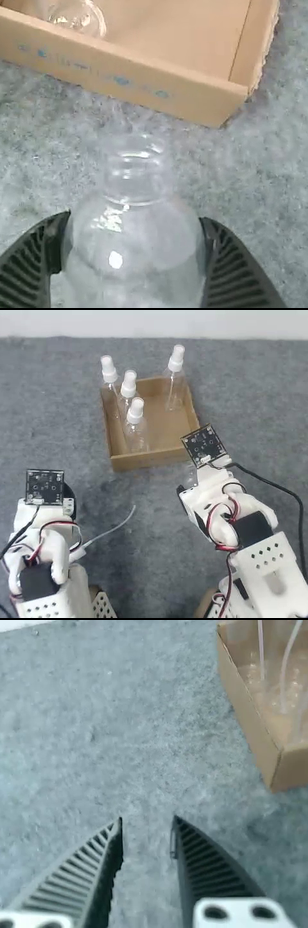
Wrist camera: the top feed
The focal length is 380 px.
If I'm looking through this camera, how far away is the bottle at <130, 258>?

That's 12.0 centimetres.

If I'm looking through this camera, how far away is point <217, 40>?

That's 24.5 centimetres.

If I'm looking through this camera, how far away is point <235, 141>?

That's 22.8 centimetres.

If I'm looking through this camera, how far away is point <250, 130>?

That's 23.1 centimetres.

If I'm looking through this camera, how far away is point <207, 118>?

That's 21.7 centimetres.

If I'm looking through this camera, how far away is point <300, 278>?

That's 21.2 centimetres.

